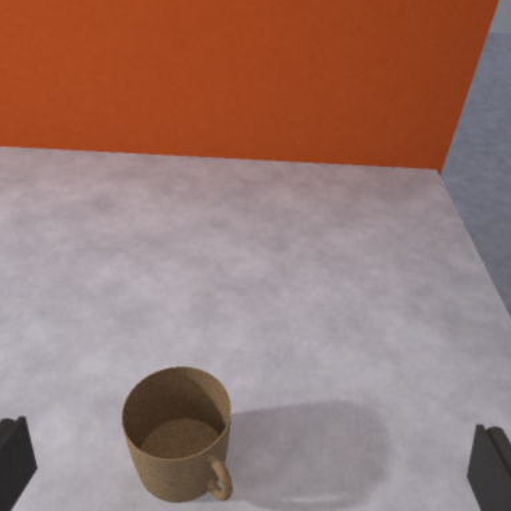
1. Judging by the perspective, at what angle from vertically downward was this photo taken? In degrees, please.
50 degrees
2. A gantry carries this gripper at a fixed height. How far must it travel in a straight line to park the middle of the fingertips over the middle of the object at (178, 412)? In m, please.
0.211 m
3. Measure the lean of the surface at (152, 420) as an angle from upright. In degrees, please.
5 degrees
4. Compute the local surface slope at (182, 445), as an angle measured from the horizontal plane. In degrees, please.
0 degrees
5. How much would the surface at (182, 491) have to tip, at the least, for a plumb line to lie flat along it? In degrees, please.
4 degrees
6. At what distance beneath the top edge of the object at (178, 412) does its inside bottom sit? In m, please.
0.087 m
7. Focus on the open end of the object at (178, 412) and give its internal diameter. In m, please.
0.098 m
